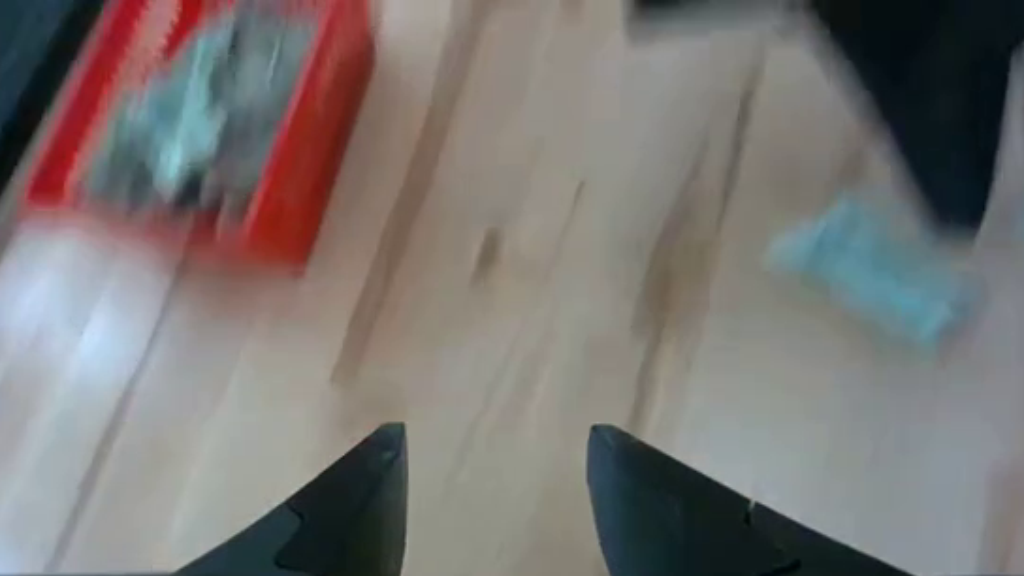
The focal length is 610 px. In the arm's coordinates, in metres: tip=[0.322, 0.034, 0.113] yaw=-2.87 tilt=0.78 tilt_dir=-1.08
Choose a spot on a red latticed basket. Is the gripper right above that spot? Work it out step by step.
Red latticed basket: pixel (144, 29)
Where the gripper would land: (543, 526)
Gap right in the picture ≈ -0.164 m
Gap up in the picture ≈ 0.219 m
Picture right, in the arm's axes = (cos(yaw), sin(yaw)) = (cos(-2.87), sin(-2.87)) = (-0.963, -0.268)
Picture up, in the arm's axes = (-sin(yaw), cos(yaw)) = (0.268, -0.963)
Move = gap right * picture right + gap up * picture up = -0.164 * (-0.963, -0.268) + 0.219 * (0.268, -0.963) = (0.217, -0.167) m
Goal = tip + move = (0.322, 0.034) + (0.217, -0.167) = (0.539, -0.133) m
Distance to move = sqrt(0.217^2 + (-0.167)^2) = 0.274 m
Lined up (within 0.02 m)? 0.274 >= 0.02, so no
